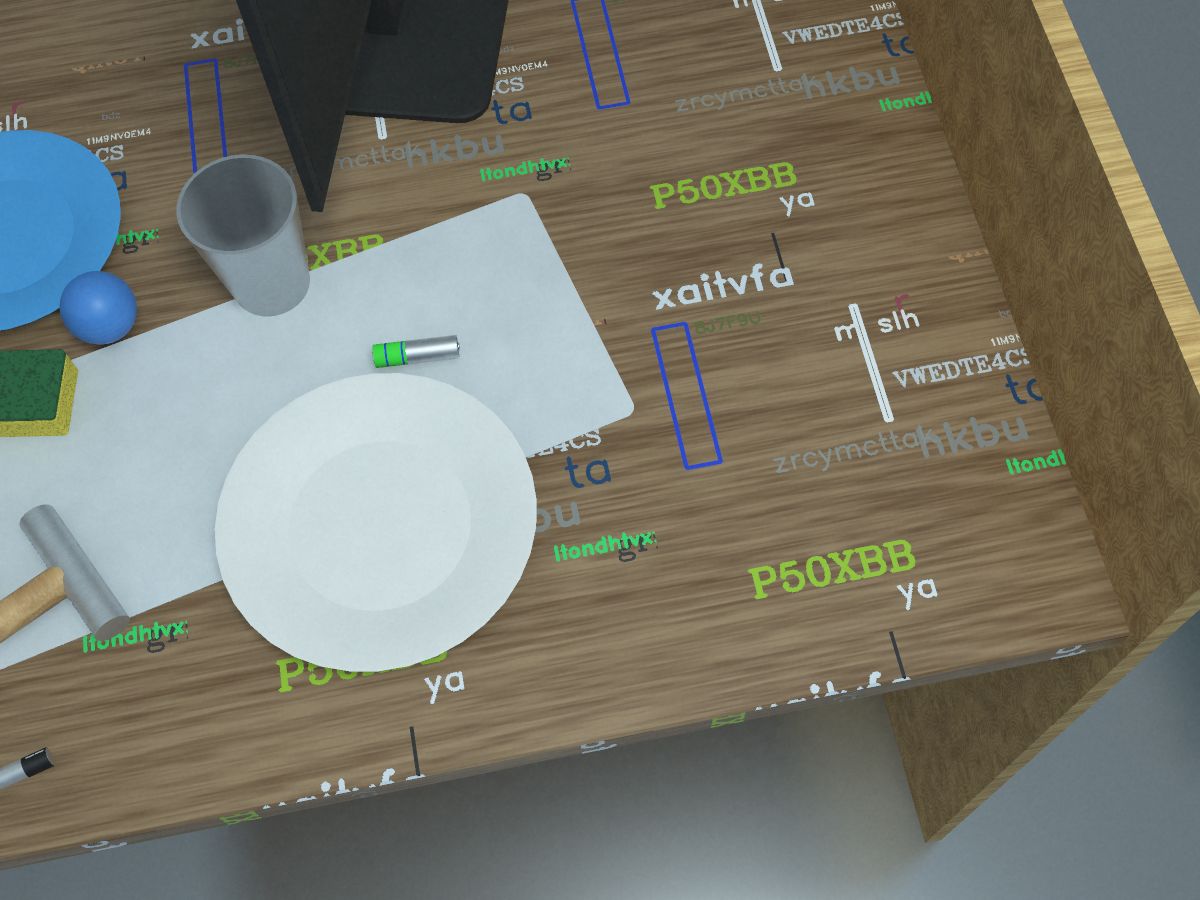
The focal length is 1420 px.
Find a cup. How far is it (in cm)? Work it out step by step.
Position in the image: (246, 219)
Edges: (205, 165), (306, 293)
Span in the image = √((306 - 205)² + (293 - 165)²) = 163 px
True span ≈ 12.4 cm
Distance = focal length · true span / span in the image = 1420 · 12.4 / 163 = 108.0 cm
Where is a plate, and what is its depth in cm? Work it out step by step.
Position in the image: (375, 522)
Edges: (215, 522), (535, 522)
Span in the image = 535 - 215 = 320 px
True span ≈ 23.3 cm
Distance = focal length · true span / span in the image = 1420 · 23.3 / 320 = 103.4 cm
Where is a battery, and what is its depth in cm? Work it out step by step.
Position in the image: (416, 351)
Edges: (373, 356), (459, 346)
Span in the image = √((459 - 373)² + (356 - 346)²) = 87 px
True span ≈ 6.7 cm
Distance = focal length · true span / span in the image = 1420 · 6.7 / 87 = 109.4 cm
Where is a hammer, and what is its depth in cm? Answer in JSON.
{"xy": [61, 581], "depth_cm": 100.8}
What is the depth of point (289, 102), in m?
0.917
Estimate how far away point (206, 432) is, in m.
1.082
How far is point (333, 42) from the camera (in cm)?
100.4
